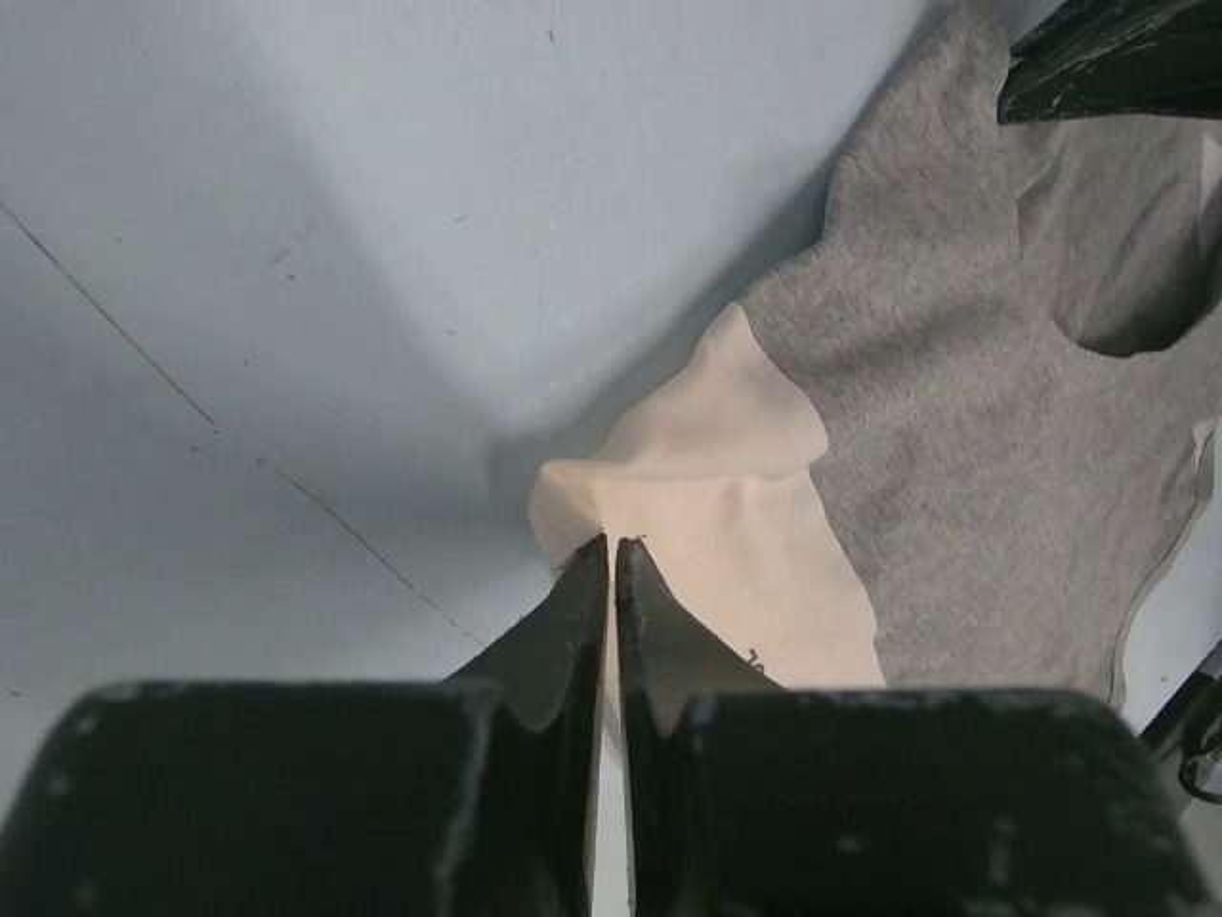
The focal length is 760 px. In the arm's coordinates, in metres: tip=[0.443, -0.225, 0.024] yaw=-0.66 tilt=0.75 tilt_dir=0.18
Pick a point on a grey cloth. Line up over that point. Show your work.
Grey cloth: pixel (995, 329)
Spot straight below the gripper: (594, 533)
Gap right in the picture ~ 0.130 m
Gap up in the picture ~ 0.028 m
Picture right, in the arm's axes = (cos(yaw), sin(yaw)) = (cos(-0.66), sin(-0.66)) = (0.790, -0.613)
Picture up, in the arm's axes = (-sin(yaw), cos(yaw)) = (0.613, 0.790)
Move = gap right * picture right + gap up * picture up = 0.130 * (0.790, -0.613) + 0.028 * (0.613, 0.790) = (0.120, -0.058) m
Target = tip + move = (0.443, -0.225) + (0.120, -0.058) = (0.563, -0.283) m
Distance to move = sqrt(0.120**2 + (-0.058)**2) = 0.133 m
Lined up to begin with (within 0.02 m)? 0.133 >= 0.02, so no
